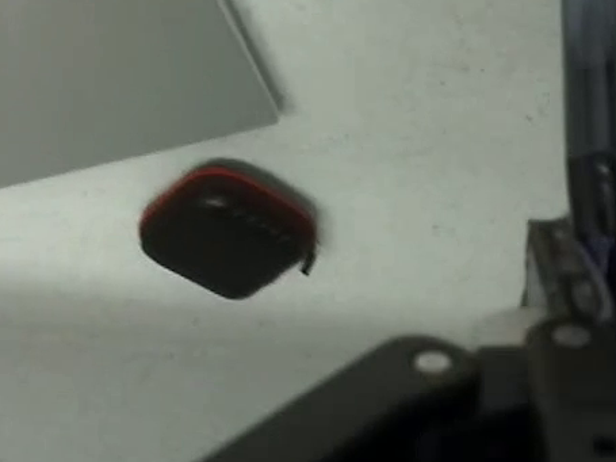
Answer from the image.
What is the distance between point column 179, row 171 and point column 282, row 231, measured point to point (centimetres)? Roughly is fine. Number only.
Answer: 6
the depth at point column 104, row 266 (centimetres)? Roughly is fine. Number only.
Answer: 56
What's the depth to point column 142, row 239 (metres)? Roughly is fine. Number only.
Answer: 0.50
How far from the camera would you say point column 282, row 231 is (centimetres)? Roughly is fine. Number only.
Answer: 49
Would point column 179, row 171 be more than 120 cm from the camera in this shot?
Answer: no
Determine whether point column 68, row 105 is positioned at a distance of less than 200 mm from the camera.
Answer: no
